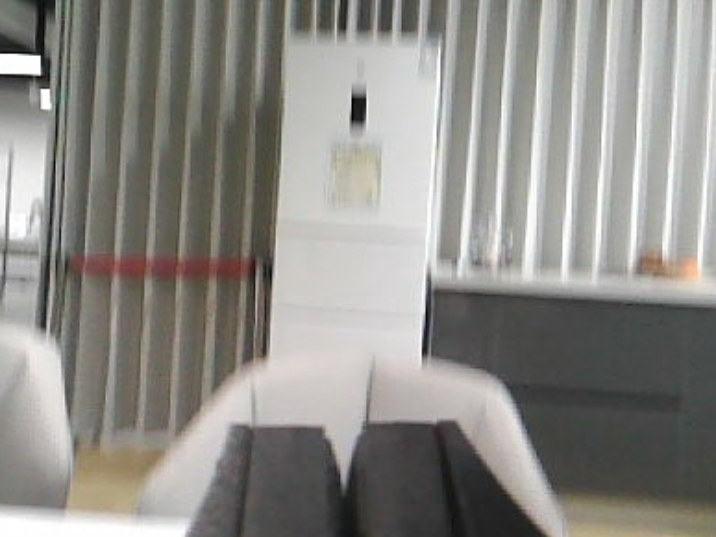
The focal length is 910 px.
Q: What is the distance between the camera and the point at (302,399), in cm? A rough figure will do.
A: ~116 cm.
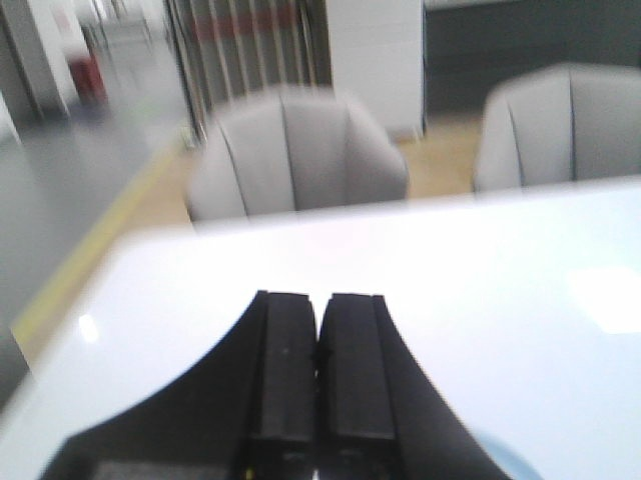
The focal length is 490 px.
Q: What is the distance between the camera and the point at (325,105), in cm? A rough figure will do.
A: ~117 cm.
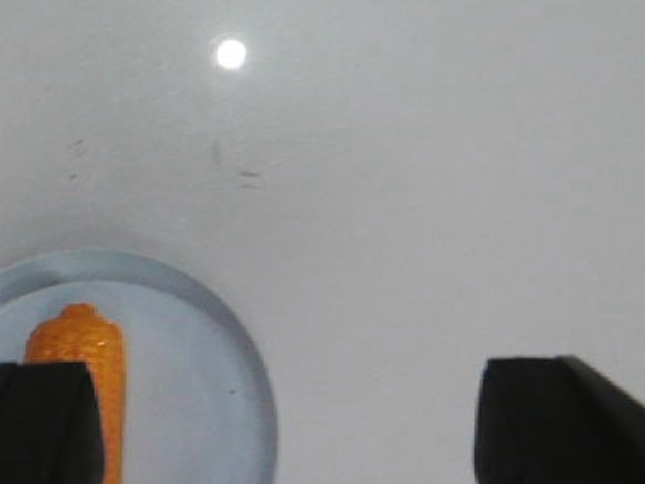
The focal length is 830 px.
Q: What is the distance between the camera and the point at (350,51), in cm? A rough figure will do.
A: ~46 cm.
